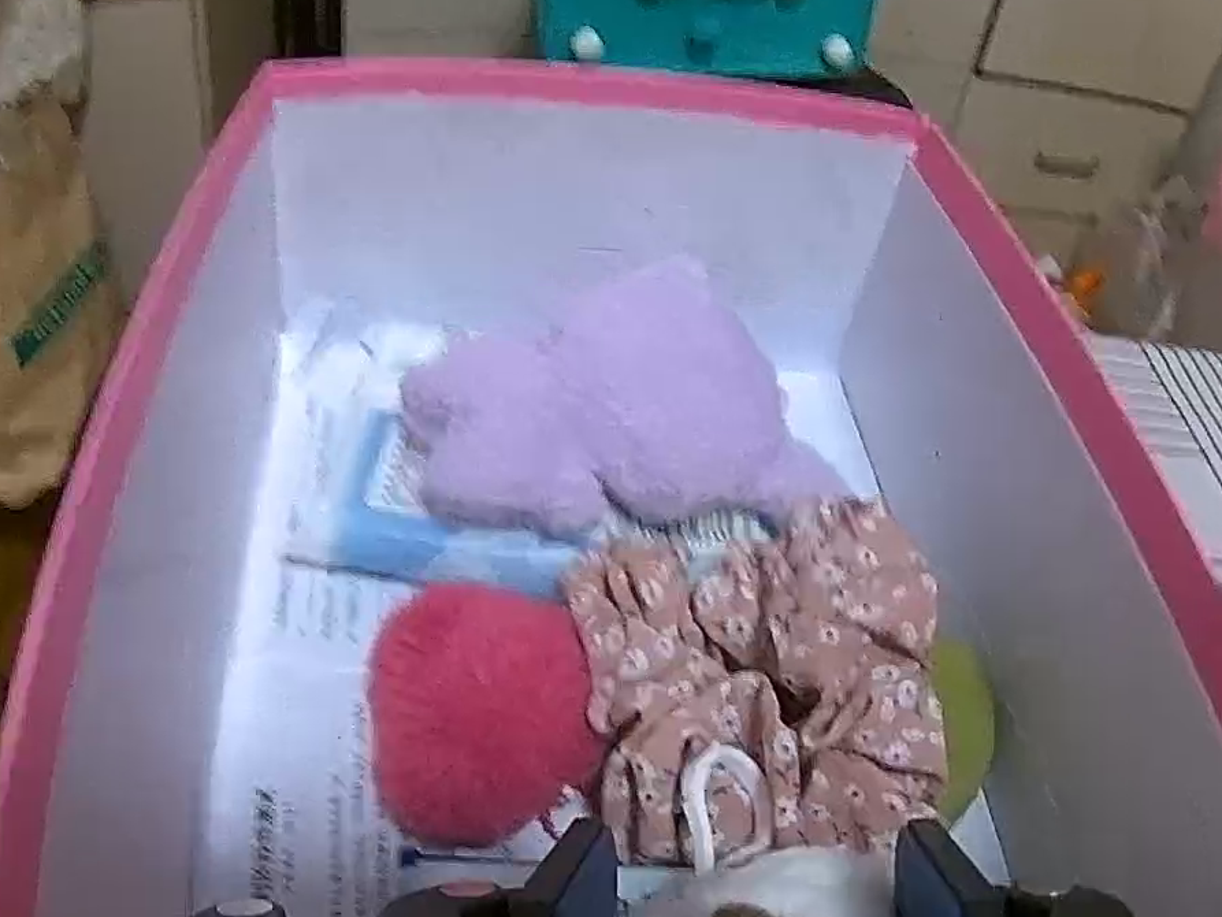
If the red pompom started tipping sideways toward the floral scrunchie, which side of the red pompom, right or left as the camera sees it, would need a brace?
Right

In a frame centered on the red pompom with image x pointing right, is the x coordinate of the floral scrunchie positive or negative?
Positive

If this photo were flipped upside down, would the floral scrunchie appear above the lilac plush?
Yes

